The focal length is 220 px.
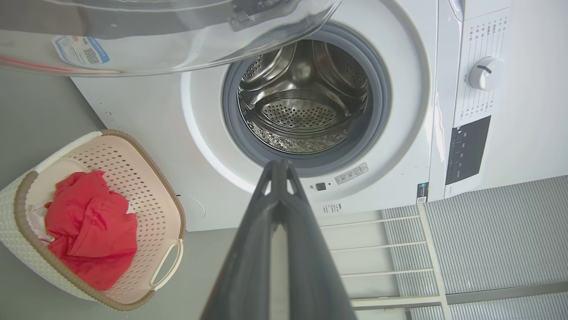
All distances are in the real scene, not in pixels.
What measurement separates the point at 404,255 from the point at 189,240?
172.4 centimetres

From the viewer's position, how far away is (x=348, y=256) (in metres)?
1.890

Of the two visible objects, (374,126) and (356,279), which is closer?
(374,126)

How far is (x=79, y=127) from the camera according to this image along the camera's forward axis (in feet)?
1.579

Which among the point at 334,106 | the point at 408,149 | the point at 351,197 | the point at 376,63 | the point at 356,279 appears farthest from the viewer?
the point at 356,279

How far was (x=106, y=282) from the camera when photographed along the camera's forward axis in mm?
413

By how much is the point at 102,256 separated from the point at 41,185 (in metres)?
0.174

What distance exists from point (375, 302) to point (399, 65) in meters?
1.930

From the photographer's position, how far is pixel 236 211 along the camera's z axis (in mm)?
633

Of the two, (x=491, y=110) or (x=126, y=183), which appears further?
(x=126, y=183)

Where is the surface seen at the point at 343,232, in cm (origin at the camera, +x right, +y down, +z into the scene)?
(54.7, 70.1, 196.0)

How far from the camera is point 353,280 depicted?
5.979 ft

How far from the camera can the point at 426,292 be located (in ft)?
5.302

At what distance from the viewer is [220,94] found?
1.512 feet

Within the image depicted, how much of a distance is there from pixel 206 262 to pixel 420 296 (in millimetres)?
1698

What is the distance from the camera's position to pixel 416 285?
1.650 meters

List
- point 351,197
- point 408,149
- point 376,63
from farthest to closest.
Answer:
1. point 351,197
2. point 408,149
3. point 376,63

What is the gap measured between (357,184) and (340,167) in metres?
0.067

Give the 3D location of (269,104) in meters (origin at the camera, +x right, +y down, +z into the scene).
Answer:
(-0.054, -0.202, 0.879)

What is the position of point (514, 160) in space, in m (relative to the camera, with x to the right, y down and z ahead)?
(0.552, 0.012, 0.494)

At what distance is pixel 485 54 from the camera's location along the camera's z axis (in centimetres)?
36.5

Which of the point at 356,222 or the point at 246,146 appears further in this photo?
the point at 356,222

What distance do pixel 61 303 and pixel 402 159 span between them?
2.463 feet
